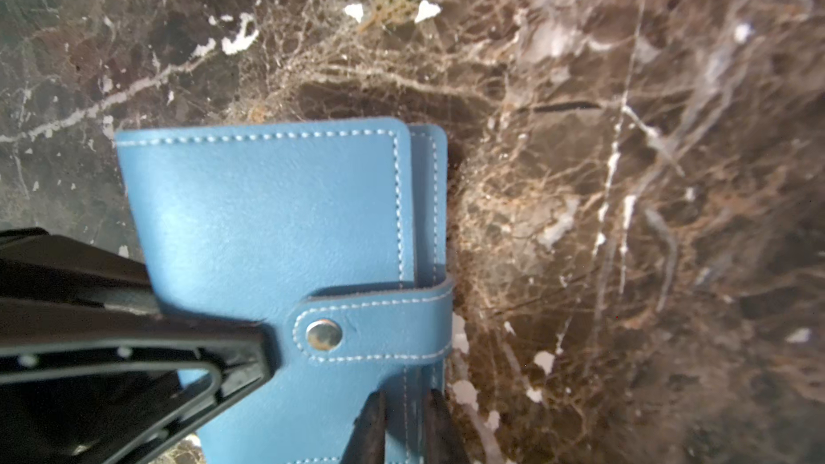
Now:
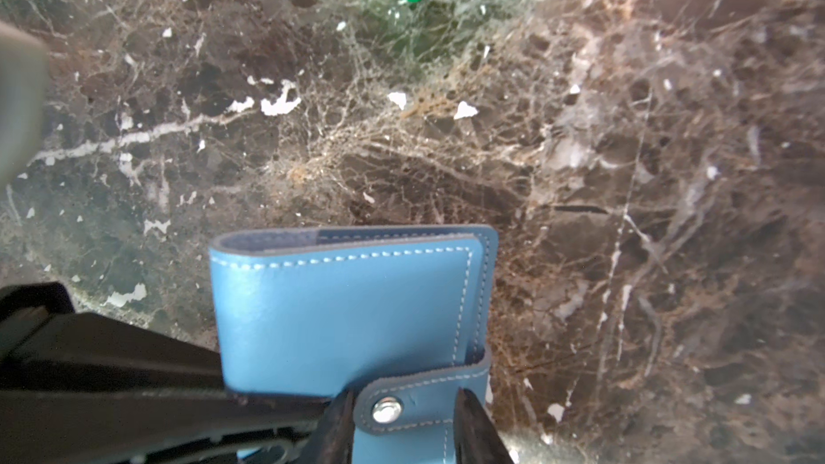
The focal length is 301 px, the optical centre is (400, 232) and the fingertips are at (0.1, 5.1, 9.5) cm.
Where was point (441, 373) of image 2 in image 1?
[385, 296]
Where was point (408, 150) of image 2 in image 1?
[367, 67]
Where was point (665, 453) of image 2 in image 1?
[687, 411]
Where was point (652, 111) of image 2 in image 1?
out of view
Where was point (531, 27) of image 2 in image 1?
out of view
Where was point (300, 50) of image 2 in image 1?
out of view
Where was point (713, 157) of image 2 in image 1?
[743, 12]
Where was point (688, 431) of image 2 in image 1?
[719, 382]
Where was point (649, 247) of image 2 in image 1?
[658, 143]
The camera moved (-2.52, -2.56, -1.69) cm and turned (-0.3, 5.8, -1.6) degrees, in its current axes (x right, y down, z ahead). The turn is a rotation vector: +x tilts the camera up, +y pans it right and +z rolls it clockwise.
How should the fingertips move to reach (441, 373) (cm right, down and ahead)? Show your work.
Same point in image 1: (385, 296)
Lens distortion: small
With the camera's turn undone = (385, 296) rotated by (0.3, -5.8, 1.6) degrees = (352, 294)
Parallax in x = 352 - 441 = -89 px
Pixels from centre = 352 - 400 = -48 px
Depth = (focal length * move right - pixels from centre * move ahead) / parallax = (301 * (-2.52) - (-48) * (-1.69)) / (-89) = (-758.52 - 81.12) / (-89) = -839.64 / (-89) = 9.4 cm
Right of the camera: about 1.3 cm
Down from the camera: about 4.1 cm
From the fingertips = (right, down, depth) - fingertips = (1.3, 4.1, 9.4) - (0.1, 5.1, 9.5) = (1.2, -1.0, -0.1) cm
Between the fingers? yes
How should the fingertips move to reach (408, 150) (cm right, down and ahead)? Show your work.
Same point in image 1: (367, 67)
Lens distortion: small
With the camera's turn undone = (367, 67) rotated by (0.3, -5.8, 1.6) degrees = (340, 61)
Parallax in y = 61 - 150 = -89 px
Pixels from centre = 61 - 232 = -171 px
Depth = (focal length * move down - pixels from centre * move ahead) / parallax = (301 * (-2.56) - (-171) * (-1.69)) / (-89) = (-770.56 - 288.99) / (-89) = -1059.55 / (-89) = 11.9 cm
Right of the camera: about 0.3 cm
Down from the camera: about -3.0 cm
From the fingertips = (right, down, depth) - fingertips = (0.3, -3.0, 11.9) - (0.1, 5.1, 9.5) = (0.2, -8.1, 2.4) cm
Between the fingers? no
